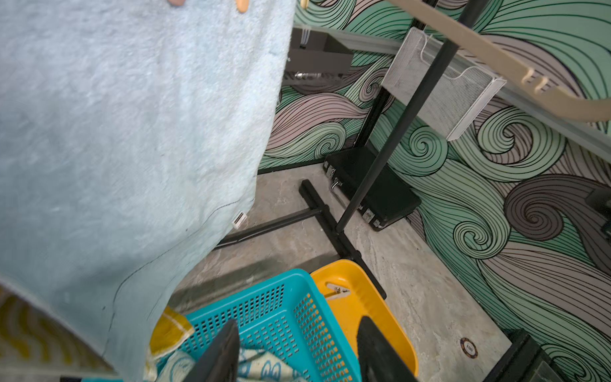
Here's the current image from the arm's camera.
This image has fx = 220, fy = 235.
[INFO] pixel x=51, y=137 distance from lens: 10 cm
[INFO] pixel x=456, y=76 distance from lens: 57 cm
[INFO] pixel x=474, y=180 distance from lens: 65 cm
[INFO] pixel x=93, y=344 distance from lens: 14 cm
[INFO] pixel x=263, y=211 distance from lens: 64 cm
